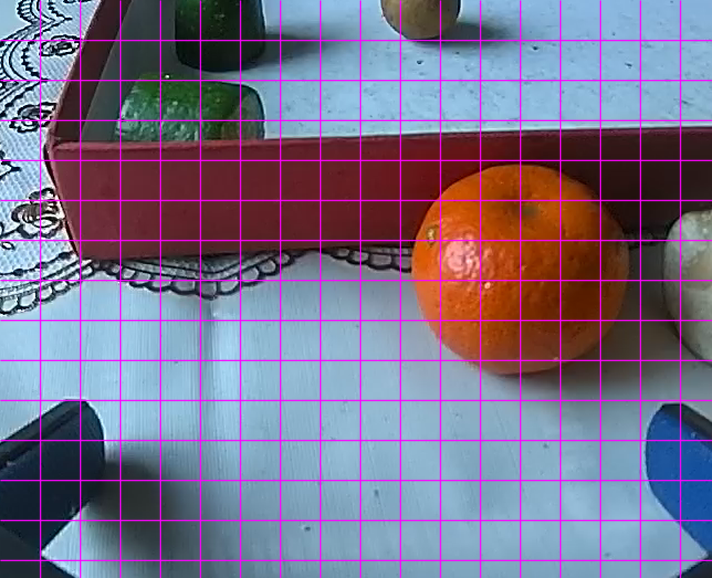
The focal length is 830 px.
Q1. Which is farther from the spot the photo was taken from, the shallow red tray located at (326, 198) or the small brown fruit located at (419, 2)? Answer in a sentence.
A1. In terms of distance to the camera, between the shallow red tray located at (326, 198) and the small brown fruit located at (419, 2) the larger belongs to the small brown fruit.

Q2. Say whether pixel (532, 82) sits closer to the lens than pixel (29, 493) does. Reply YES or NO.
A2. NO

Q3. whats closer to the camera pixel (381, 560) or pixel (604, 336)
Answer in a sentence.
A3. Between pixel (381, 560) and pixel (604, 336), the one that comes first in depth is pixel (381, 560).

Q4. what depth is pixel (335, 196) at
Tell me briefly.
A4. Measured from the camera, pixel (335, 196) is 18.4 centimeters away.

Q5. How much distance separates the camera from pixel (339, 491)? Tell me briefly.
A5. Measured from the camera, pixel (339, 491) is 15.1 centimeters away.

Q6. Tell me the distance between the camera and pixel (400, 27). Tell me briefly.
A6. From the lens, pixel (400, 27) is about 26.8 centimeters away.

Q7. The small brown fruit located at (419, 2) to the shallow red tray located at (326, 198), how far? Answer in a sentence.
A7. The 3D distance between the small brown fruit located at (419, 2) and the shallow red tray located at (326, 198) comes to 11.1 centimeters.

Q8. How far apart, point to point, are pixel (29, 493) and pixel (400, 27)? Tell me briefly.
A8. Pixel (29, 493) and pixel (400, 27) sit about 20.5 centimeters from each other.

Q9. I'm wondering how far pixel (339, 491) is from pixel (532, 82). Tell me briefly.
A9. Straight-line distance, pixel (532, 82) to pixel (339, 491): 15.9 centimeters.

